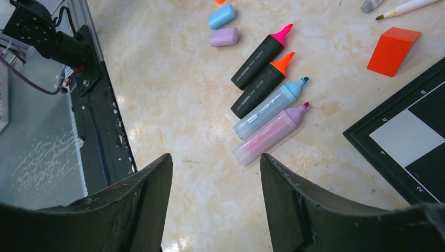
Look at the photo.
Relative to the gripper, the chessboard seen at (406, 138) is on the right.
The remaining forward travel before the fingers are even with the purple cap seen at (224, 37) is 21.5 cm.
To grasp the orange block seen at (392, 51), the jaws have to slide right.
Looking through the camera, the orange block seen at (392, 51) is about 20.7 cm away.
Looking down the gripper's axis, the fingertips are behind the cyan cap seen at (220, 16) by 25.0 cm.
